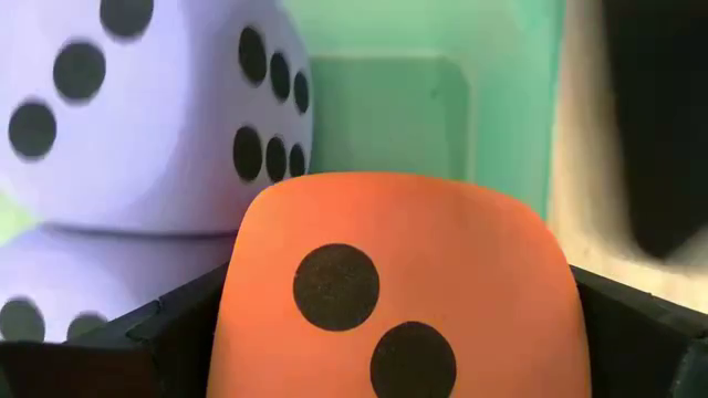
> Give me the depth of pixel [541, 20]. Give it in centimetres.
That's 15.9 cm.
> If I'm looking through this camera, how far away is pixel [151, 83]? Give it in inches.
About 3.6 in.
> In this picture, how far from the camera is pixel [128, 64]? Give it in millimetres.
Estimated at 90 mm.
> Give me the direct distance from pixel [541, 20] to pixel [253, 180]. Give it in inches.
It comes to 5.7 in.
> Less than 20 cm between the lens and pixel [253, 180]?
Yes
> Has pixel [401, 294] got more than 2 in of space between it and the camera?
Yes
